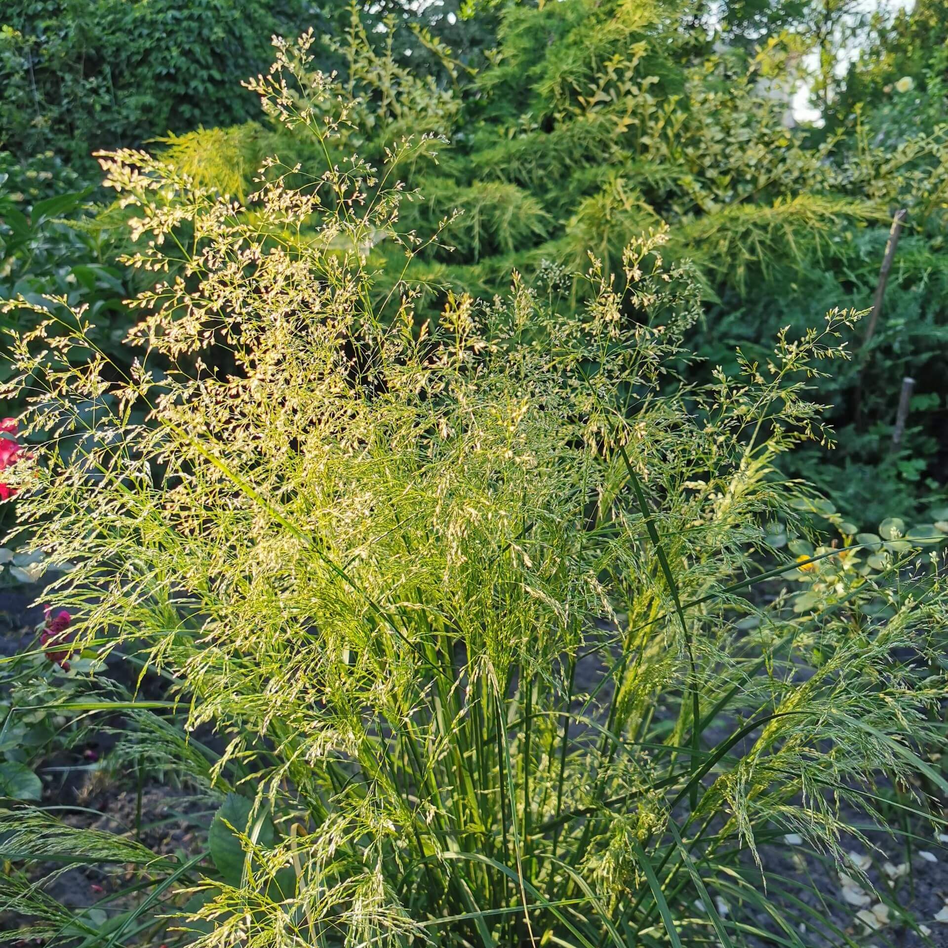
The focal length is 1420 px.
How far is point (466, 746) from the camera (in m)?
1.62
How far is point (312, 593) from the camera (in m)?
1.42
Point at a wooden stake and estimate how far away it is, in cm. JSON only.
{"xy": [875, 312], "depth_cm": 307.4}
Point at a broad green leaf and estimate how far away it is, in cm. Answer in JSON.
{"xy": [229, 838], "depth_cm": 160.2}
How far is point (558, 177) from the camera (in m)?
3.47
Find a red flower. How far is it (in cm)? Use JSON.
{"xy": [57, 638], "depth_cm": 174.4}
